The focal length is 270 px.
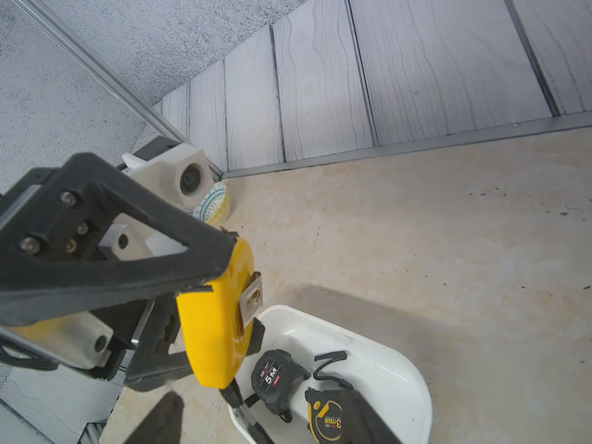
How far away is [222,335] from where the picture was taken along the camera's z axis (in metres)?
0.097

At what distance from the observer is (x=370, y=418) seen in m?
0.076

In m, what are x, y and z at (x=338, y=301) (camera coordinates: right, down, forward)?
(0.063, 0.116, 0.422)

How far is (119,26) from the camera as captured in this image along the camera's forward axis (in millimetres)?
536

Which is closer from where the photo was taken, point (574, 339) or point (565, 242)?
point (574, 339)

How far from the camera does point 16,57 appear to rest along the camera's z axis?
0.499m

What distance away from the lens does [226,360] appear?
0.336ft

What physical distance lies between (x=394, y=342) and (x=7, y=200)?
383 millimetres

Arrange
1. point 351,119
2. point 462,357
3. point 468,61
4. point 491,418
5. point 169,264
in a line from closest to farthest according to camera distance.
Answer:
point 169,264
point 491,418
point 462,357
point 468,61
point 351,119

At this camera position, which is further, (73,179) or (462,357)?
(462,357)

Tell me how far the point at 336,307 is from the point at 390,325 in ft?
0.265

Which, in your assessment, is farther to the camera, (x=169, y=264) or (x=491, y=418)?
(x=491, y=418)

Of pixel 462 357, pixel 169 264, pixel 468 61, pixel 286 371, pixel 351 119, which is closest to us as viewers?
pixel 169 264

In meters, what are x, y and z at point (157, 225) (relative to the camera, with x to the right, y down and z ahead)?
(-0.050, 0.001, 0.094)

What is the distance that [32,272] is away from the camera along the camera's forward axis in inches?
2.75

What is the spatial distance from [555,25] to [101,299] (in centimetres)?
48.4

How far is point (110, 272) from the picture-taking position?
75 mm

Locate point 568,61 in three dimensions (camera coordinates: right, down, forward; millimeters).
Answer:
(304, -168, 364)

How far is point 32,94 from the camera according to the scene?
0.513 meters

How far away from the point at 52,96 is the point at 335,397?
0.755 m

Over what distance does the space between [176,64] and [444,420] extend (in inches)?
27.92

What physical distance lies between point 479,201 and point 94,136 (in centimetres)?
75.9

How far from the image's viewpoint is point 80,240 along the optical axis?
0.301ft
